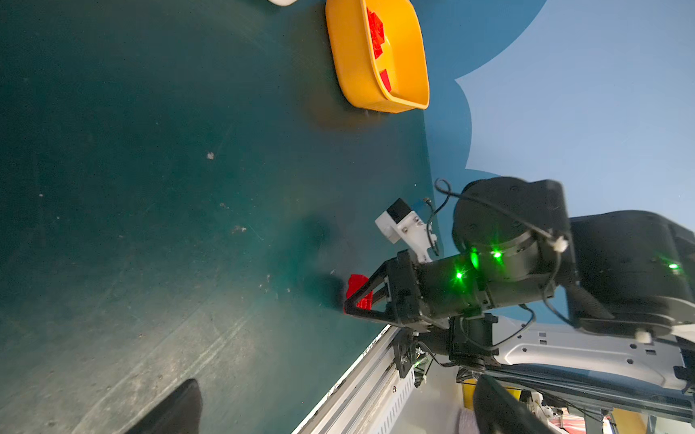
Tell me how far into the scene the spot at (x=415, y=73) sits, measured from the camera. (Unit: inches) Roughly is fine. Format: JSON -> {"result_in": 21}
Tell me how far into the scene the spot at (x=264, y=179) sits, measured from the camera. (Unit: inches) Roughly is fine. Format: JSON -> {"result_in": 10}
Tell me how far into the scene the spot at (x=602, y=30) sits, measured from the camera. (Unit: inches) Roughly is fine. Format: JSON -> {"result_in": 22}
